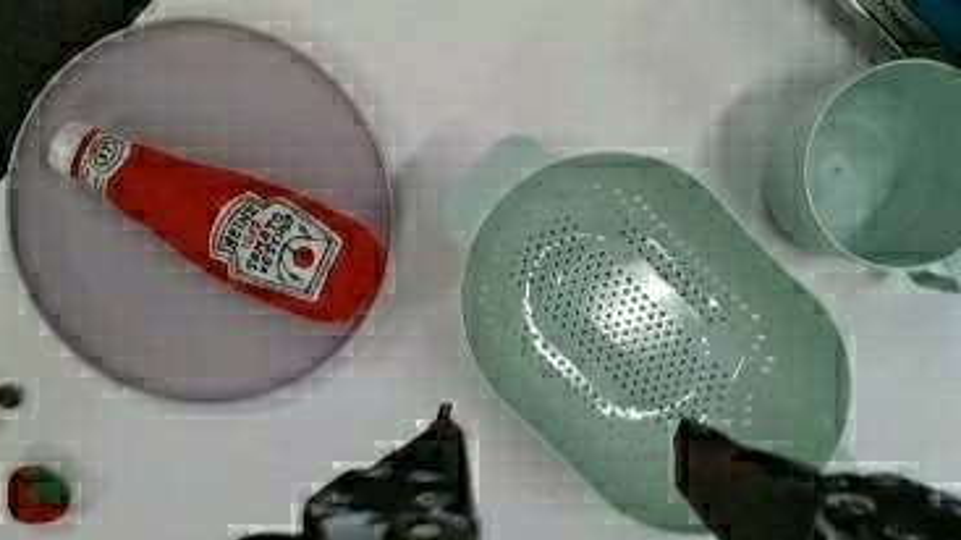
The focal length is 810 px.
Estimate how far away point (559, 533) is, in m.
0.549
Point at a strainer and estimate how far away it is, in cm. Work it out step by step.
Pixel: (650, 328)
Edge pixels: (551, 443), (753, 241)
Size in pixels = sqrt((753 - 551)^2 + (443 - 241)^2) = 286 px
Real size ≈ 17.2 cm
Depth = focal length * real size / size in pixels = 810 * 17.2 / 286 = 48.7 cm
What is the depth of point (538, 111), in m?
0.562
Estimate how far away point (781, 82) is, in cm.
56.4
